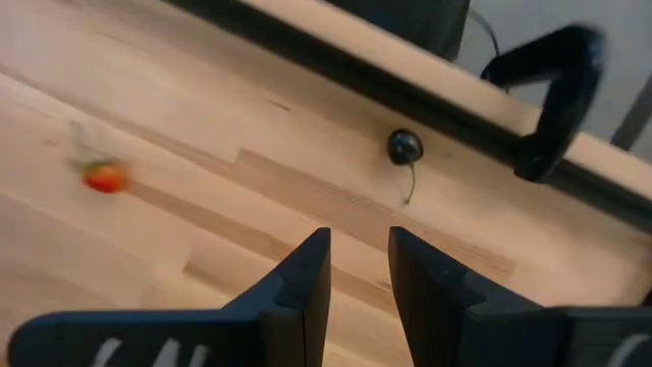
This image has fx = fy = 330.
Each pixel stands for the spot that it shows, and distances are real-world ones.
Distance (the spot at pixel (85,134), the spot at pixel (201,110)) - 87 millimeters
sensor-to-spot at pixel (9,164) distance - 240 millimeters
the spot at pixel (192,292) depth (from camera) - 264 millimeters
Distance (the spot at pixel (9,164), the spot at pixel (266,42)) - 209 millimeters
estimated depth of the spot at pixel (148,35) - 227 millimeters
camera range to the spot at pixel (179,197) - 249 millimeters
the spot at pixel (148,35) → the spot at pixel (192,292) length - 194 millimeters
